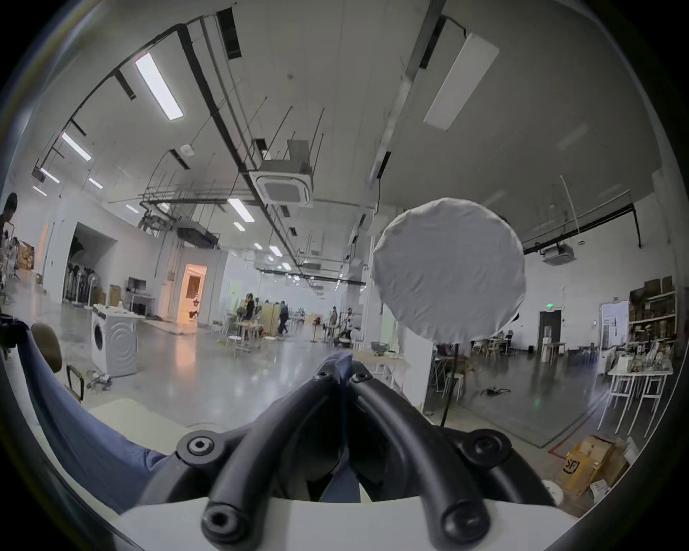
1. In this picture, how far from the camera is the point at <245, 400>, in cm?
Around 247.0 centimetres.
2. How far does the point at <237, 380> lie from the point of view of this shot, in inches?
It's 121.3 inches away.
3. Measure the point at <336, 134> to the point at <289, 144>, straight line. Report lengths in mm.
My estimate is 1221 millimetres.
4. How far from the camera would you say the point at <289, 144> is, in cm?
It's about 420.4 centimetres away.
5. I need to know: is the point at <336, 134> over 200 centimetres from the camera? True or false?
True
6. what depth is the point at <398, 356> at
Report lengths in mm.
Approximately 3192 millimetres.
